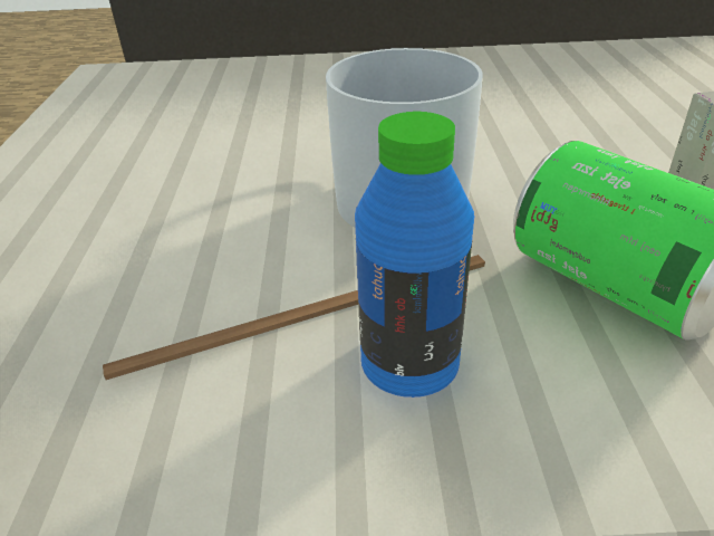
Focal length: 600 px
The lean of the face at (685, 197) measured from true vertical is 81 deg.
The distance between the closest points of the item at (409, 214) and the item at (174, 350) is 26 mm.
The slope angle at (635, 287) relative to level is 85 deg.
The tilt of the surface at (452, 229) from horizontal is 64 deg.
